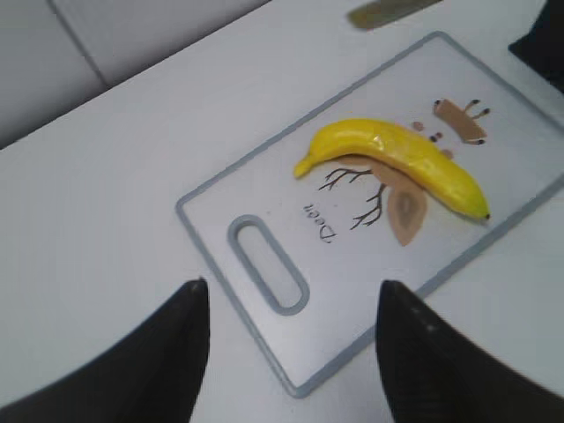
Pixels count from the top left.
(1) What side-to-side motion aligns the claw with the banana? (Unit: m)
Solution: Right: 0.094 metres
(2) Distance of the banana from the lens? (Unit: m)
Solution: Approx. 0.422 metres
